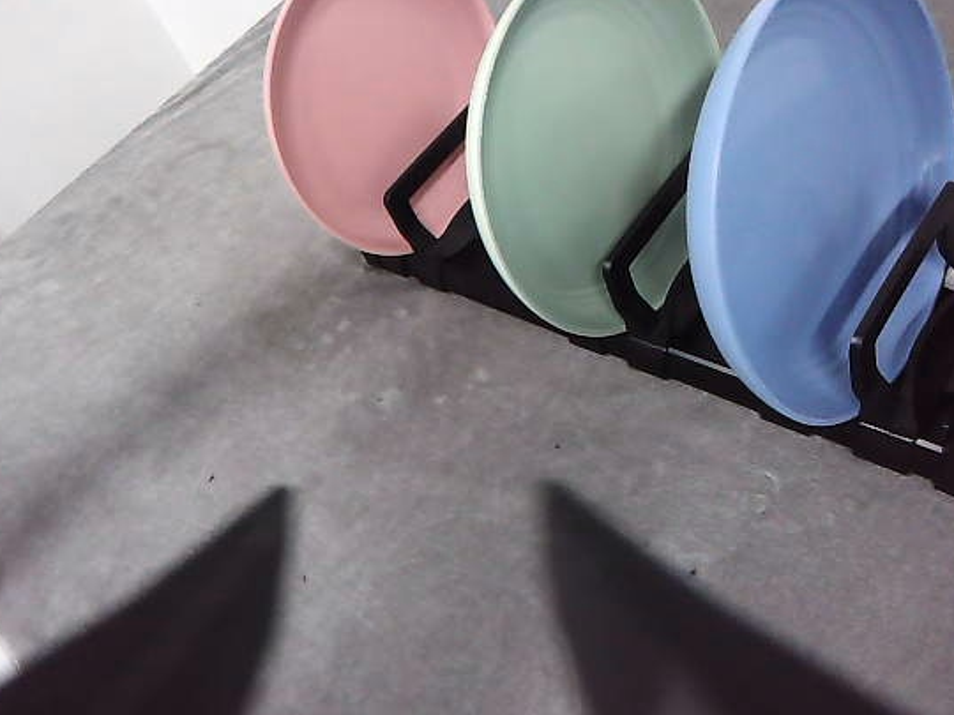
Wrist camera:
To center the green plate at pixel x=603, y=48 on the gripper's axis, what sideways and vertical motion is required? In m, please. right by 0.102 m / up by 0.053 m
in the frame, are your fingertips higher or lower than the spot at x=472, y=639 higher
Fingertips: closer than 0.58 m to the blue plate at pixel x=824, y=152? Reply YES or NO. YES
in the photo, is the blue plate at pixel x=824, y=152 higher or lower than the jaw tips higher
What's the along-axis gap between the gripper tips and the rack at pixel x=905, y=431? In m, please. 0.206 m
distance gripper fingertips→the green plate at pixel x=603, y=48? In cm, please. 36.4 cm
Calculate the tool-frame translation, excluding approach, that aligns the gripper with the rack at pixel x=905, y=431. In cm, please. right by 21.7 cm / down by 10.2 cm
